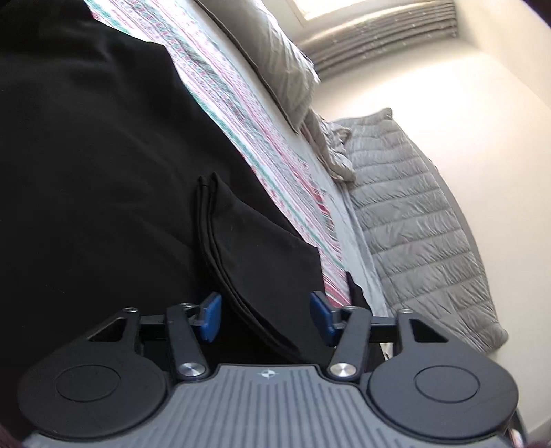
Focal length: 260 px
Which is the closer of the two, the spot at (343, 53) or the spot at (327, 168)? -> Out of the spot at (343, 53) and the spot at (327, 168), closest to the camera is the spot at (327, 168).
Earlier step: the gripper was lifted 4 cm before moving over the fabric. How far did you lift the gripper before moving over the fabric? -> The gripper was lifted 4 cm.
Who's farther from the camera here, the spot near (85, 154) or the spot at (422, 120)? -> Given the spot near (85, 154) and the spot at (422, 120), the farther one from the lens is the spot at (422, 120).
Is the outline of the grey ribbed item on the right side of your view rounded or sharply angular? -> It has a rounded, bulging outline.
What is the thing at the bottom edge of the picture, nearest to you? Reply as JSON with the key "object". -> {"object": "robot gripper"}
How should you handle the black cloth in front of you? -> Pinch it gently by an edge and lift slowly so that it doesn't snag or bunch up.
Okay, the spot at (127, 342) versus the spot at (114, 259): which one's closer to the camera? -> Weighing the spot at (127, 342) against the spot at (114, 259) for camera distance, the nearer is the spot at (127, 342).
